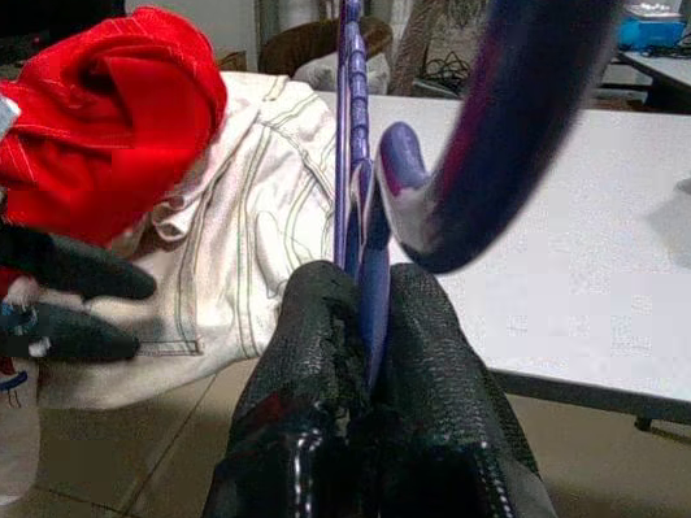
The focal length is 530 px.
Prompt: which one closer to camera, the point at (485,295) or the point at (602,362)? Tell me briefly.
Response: Should be the point at (602,362).

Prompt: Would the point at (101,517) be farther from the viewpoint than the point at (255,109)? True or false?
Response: true

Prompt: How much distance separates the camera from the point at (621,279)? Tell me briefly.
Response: The depth is 37.4 centimeters.

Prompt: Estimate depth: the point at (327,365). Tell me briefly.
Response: The camera is 6.4 centimeters from the point at (327,365).

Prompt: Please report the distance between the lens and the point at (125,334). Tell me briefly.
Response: Estimated at 25.8 centimeters.

